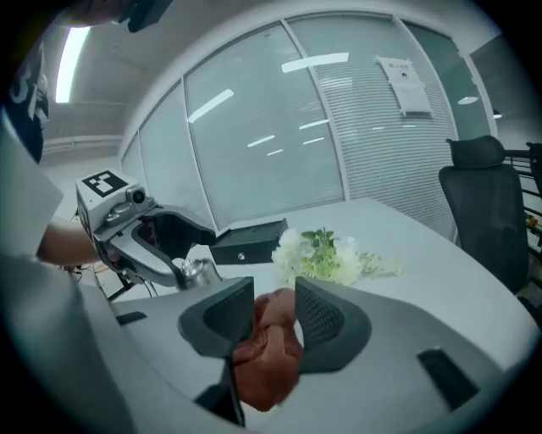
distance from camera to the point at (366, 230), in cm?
35.3

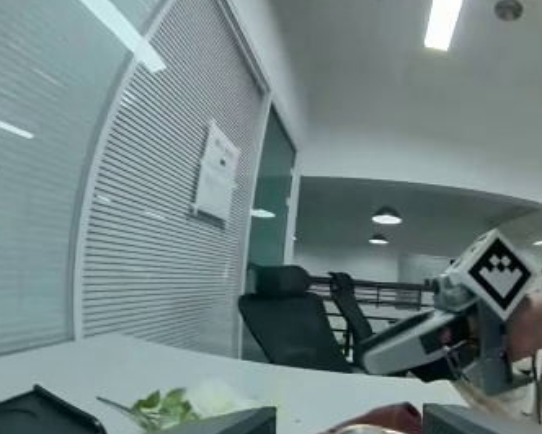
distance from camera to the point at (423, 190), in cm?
260.3

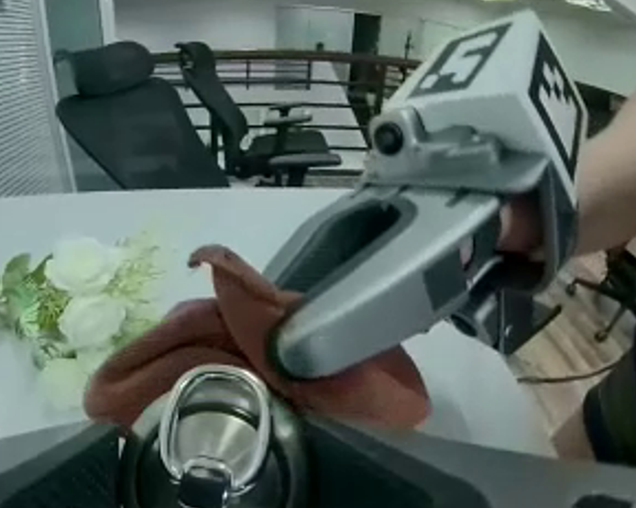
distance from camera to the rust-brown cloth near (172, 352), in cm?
11.6

